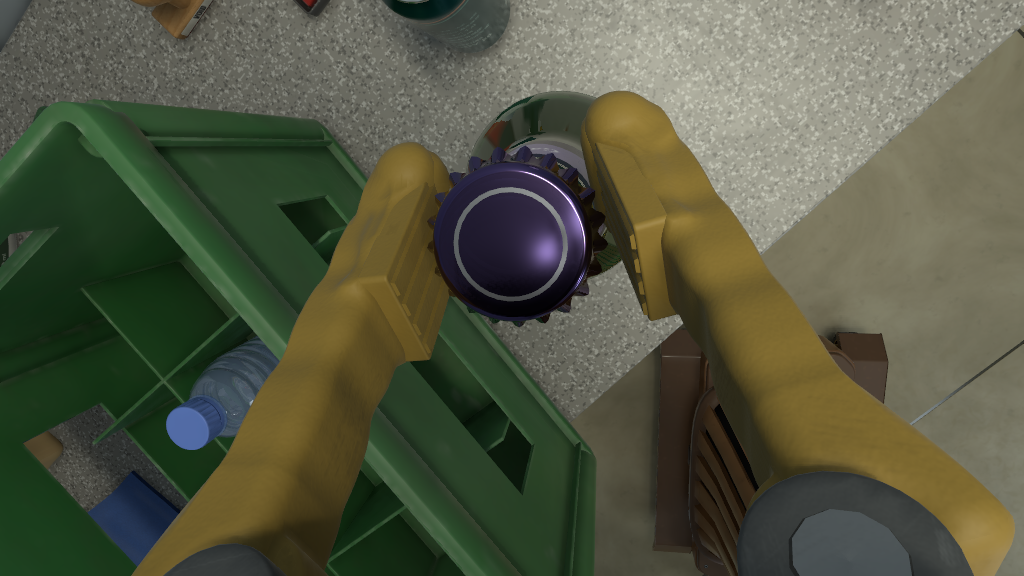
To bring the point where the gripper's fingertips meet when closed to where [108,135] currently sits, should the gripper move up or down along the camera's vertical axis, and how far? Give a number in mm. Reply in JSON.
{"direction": "up", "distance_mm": 48}

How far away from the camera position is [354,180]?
529 mm

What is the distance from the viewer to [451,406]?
0.577 metres

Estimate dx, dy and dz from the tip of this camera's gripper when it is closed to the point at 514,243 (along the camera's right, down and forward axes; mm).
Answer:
(-2, 16, -29)

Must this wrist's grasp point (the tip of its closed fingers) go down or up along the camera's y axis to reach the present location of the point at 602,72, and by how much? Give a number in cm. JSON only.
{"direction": "up", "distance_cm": 15.2}

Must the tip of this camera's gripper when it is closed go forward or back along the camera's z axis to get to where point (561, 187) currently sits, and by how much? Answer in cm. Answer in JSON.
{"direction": "back", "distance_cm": 3.2}

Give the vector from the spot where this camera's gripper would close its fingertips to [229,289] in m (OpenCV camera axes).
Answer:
(-0.137, 0.024, 0.162)

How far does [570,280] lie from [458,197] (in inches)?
0.93

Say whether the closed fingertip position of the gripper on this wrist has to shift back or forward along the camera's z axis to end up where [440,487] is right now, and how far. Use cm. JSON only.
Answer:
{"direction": "forward", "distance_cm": 19.3}

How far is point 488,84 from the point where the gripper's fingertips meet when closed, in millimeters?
414

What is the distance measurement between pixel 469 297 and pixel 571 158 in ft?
0.175

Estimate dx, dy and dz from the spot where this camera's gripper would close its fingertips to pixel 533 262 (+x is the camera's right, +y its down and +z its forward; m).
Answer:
(0.001, 0.019, -0.028)

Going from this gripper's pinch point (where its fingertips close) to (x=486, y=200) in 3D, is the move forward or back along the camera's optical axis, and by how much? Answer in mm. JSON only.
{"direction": "back", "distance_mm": 30}

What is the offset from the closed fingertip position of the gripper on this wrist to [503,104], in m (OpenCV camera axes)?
(-0.009, -0.131, 0.388)

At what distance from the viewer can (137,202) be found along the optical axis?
41.7 cm

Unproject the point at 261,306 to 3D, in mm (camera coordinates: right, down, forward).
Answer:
(-121, 9, 300)

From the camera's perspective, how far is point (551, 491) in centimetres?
45.5

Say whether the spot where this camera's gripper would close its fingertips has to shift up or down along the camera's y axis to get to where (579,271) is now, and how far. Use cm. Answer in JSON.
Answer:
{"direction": "down", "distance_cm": 2.0}

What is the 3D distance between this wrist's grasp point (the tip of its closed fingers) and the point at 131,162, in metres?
0.241

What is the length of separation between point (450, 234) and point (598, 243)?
0.026 m
